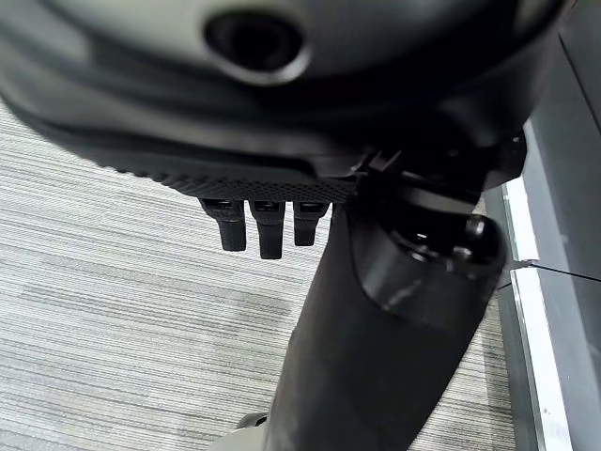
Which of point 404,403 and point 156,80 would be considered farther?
point 404,403

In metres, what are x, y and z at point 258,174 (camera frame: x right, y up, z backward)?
(-0.014, 0.015, -0.070)

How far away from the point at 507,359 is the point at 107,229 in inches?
34.57

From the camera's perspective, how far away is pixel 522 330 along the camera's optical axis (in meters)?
0.604

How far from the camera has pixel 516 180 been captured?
72.6 cm

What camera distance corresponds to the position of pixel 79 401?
19.33 inches

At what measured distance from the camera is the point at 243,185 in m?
0.077

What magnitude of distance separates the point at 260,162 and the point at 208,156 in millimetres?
12

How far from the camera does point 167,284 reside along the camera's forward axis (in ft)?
1.887

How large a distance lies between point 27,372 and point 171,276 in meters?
0.282

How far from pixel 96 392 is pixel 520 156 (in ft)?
2.223

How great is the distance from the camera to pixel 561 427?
49.8 centimetres

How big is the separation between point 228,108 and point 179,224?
63.1 centimetres

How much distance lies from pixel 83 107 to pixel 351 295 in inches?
3.00

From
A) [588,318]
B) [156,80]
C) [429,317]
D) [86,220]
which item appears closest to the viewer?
[156,80]

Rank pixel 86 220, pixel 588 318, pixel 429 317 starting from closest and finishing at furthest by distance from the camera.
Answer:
pixel 429 317 < pixel 588 318 < pixel 86 220

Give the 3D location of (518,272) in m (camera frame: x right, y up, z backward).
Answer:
(0.460, -0.080, -0.637)

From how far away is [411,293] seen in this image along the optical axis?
75 millimetres

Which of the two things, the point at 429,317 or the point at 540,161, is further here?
the point at 540,161

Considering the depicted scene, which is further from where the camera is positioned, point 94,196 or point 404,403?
point 94,196

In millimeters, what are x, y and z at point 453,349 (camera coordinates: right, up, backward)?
(39, -31, -78)

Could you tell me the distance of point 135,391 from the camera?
0.507 meters

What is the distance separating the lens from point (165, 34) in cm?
4.4
